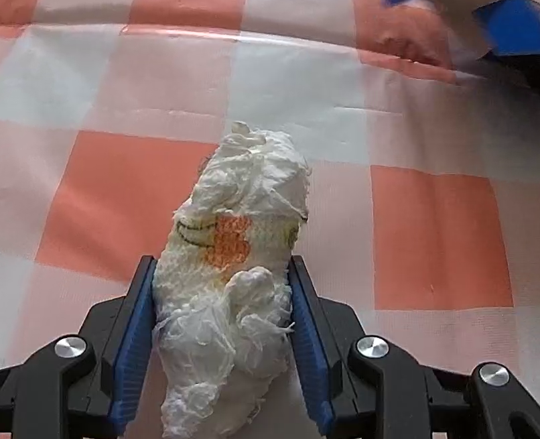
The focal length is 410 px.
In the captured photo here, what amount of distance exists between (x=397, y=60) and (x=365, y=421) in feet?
0.552

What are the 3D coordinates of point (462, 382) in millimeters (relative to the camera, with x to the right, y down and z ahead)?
(42, 36, 78)

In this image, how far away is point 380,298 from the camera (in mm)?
129

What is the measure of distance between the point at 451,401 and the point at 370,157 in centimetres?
10.3

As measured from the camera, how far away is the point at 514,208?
15.3 centimetres

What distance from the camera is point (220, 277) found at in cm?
9.4

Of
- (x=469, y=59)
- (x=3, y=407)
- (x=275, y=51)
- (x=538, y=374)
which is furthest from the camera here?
(x=469, y=59)

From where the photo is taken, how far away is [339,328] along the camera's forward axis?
0.088 metres

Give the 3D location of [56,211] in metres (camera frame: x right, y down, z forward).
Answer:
(-0.073, -0.001, 0.128)

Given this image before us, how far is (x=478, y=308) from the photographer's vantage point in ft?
0.430

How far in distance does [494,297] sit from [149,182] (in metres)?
0.131

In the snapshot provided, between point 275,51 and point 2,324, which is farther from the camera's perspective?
point 275,51

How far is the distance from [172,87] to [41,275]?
9.1 cm

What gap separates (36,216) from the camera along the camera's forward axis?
0.126m

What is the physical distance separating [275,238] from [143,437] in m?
0.067

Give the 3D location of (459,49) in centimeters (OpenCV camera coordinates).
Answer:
(10.8, -8.9, 19.7)

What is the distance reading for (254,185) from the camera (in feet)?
0.324

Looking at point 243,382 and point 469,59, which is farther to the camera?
point 469,59

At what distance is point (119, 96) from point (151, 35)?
0.132 ft

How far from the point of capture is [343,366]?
7.8 cm

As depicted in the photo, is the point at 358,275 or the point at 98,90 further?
the point at 98,90

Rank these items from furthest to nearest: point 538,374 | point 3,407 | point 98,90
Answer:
point 98,90, point 538,374, point 3,407

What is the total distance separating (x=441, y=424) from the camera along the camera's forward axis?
2.79 inches
